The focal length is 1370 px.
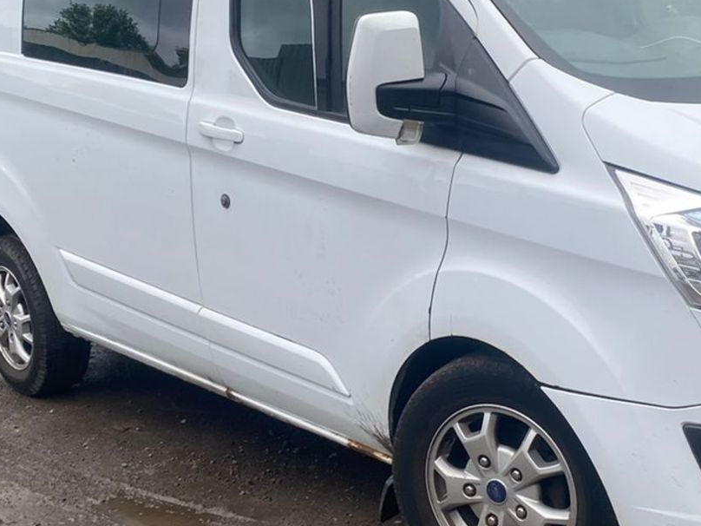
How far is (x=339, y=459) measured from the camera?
5.34 meters

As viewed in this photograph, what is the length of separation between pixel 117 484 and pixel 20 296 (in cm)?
126

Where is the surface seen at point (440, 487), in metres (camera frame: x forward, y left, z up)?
(3.92, -0.26, -0.65)

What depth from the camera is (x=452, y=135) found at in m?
3.82

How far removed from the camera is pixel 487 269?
368 centimetres

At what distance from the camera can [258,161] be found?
4.48m

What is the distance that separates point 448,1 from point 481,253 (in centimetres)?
75

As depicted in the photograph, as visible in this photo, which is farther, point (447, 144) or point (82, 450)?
point (82, 450)

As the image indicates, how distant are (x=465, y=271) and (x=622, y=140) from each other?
0.59 metres

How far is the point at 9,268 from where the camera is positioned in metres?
6.17

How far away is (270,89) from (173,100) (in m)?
0.52

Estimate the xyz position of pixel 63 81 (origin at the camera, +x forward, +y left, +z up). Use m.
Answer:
(5.53, 1.11, 0.71)

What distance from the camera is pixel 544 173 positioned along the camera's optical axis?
357 cm

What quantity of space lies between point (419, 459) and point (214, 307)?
1.17 metres

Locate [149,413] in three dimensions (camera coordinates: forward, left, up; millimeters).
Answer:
(6119, 873, -662)

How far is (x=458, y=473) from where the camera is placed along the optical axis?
12.7ft

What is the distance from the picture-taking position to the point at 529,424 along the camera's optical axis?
3622mm

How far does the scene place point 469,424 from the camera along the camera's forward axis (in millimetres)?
3820

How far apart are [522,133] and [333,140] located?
2.47ft
